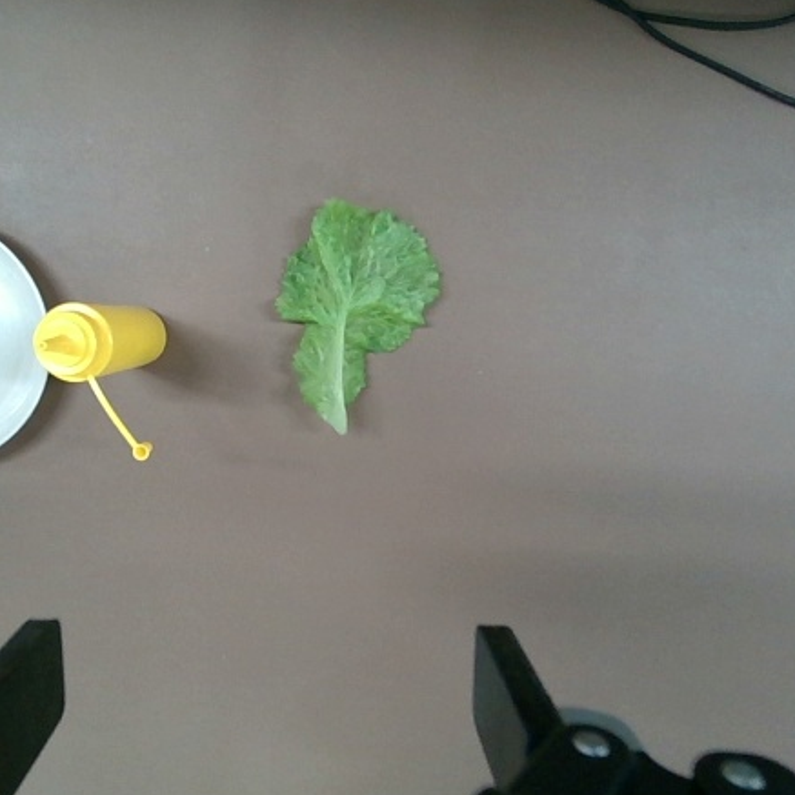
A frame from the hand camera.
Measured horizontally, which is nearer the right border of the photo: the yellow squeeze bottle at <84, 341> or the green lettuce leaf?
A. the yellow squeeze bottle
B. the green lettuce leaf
B
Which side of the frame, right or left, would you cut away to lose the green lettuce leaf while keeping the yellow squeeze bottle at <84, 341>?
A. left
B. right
B
